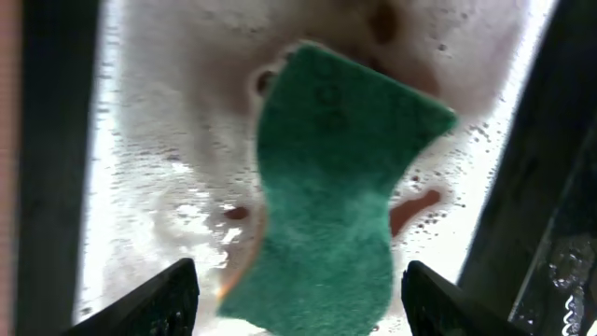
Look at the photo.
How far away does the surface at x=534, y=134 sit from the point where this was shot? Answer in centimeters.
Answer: 12.7cm
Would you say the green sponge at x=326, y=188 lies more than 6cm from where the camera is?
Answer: Yes
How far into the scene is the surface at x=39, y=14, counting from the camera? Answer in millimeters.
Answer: 106mm
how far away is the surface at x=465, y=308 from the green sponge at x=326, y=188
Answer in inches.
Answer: 2.4in
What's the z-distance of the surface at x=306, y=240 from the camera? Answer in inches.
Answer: 4.8in
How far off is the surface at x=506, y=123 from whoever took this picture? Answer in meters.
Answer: 0.136m
